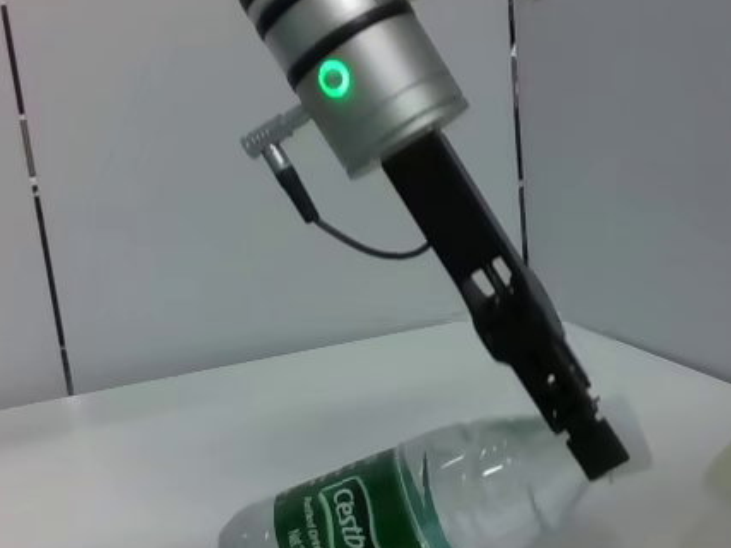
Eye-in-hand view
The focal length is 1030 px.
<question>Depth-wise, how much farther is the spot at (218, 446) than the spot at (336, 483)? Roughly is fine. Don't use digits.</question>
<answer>Twenty-six centimetres</answer>
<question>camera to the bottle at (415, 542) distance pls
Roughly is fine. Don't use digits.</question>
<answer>Thirty-nine centimetres</answer>
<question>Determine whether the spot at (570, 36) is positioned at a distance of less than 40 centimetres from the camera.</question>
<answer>No</answer>
